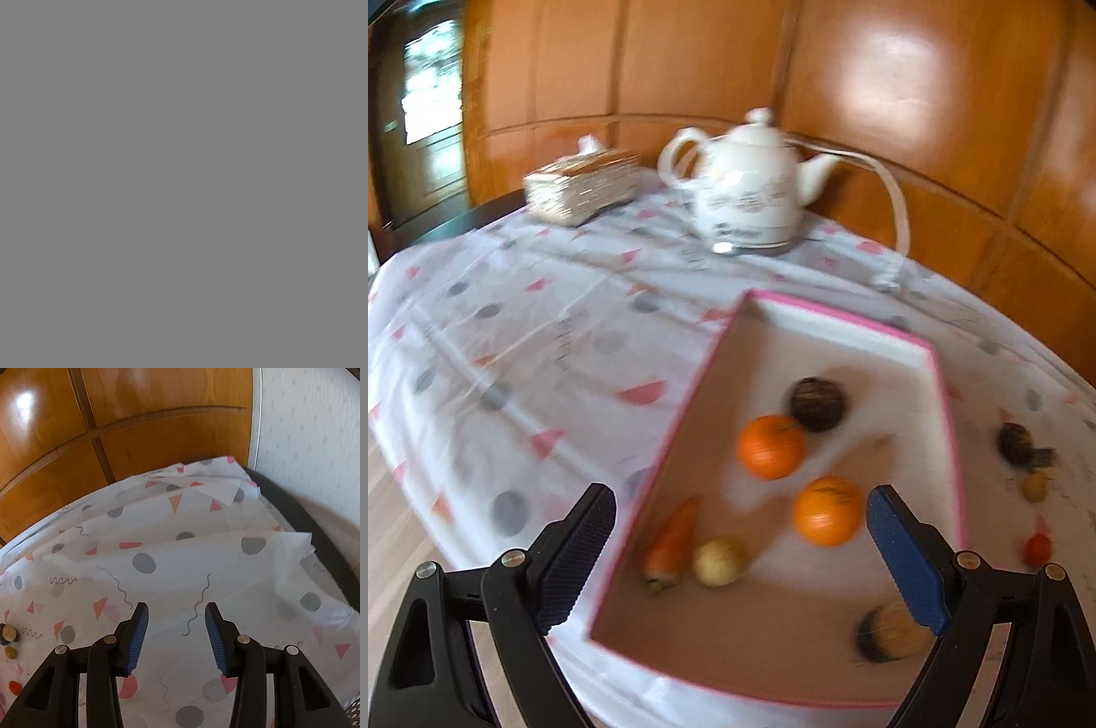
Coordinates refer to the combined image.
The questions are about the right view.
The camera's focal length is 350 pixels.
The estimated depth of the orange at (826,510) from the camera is 16.5 centimetres.
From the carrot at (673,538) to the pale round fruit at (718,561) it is 2.8 centimetres.
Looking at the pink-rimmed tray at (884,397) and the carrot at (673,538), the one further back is the pink-rimmed tray.
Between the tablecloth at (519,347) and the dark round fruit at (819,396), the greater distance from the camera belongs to the tablecloth.
